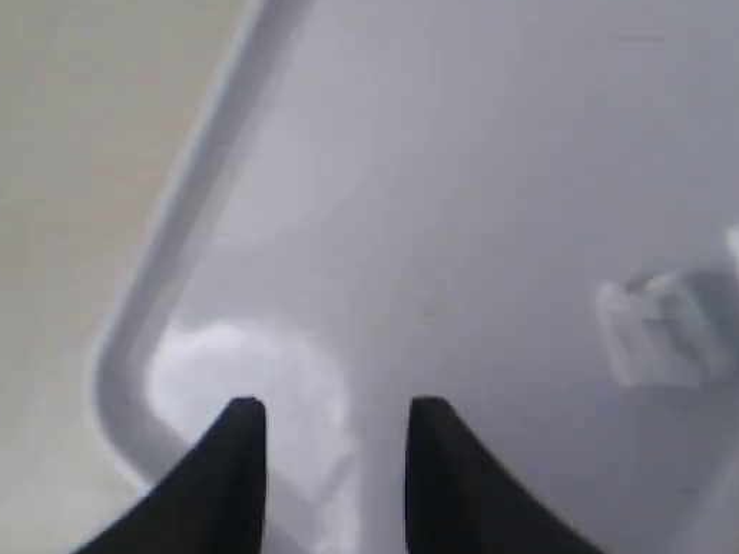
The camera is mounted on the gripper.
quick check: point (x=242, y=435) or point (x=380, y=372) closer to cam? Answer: Point (x=242, y=435)
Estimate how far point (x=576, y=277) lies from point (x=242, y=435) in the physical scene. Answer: 4.4 in
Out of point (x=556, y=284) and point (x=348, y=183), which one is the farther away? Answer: Point (x=348, y=183)
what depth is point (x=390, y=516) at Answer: 7.8 in
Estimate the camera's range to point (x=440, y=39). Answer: 8.0 in
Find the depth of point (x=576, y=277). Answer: 7.2 in
